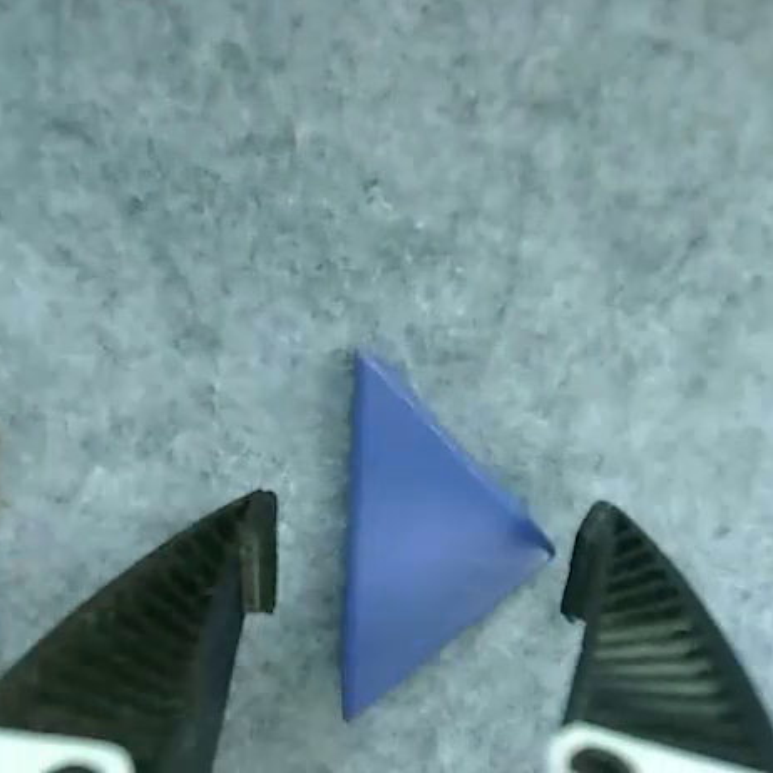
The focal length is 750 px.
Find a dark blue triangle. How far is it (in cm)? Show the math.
Location: (415, 546)
Endpoints: (347, 535), (549, 541)
Apparent size = sqrt((549 - 347)**2 + (541 - 535)**2) = 202 px
Real size ~ 3.4 cm
Depth = focal length * real size / apparent size = 750 * 3.4 / 202 = 12.6 cm
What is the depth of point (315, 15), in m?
0.119
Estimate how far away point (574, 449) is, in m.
0.133
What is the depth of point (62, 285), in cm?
12.7
